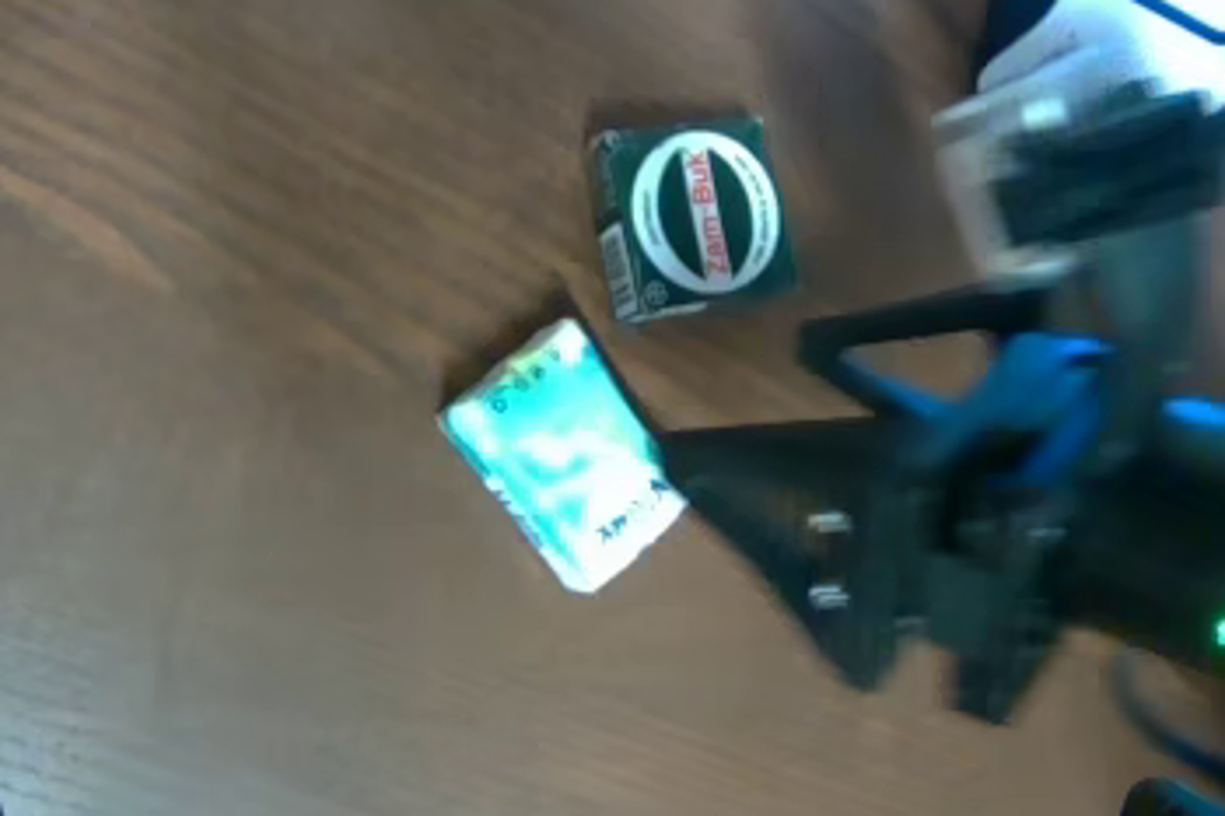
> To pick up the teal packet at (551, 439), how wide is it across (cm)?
Maybe 5.1 cm.
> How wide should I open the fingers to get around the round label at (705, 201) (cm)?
I'd estimate 5.5 cm.
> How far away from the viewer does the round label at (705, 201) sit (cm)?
The depth is 39.4 cm.
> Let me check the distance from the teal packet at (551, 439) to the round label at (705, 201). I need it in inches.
Approximately 4.1 in.
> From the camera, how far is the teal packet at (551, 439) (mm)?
Its depth is about 359 mm.
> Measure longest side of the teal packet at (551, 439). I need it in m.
Probably 0.076 m.
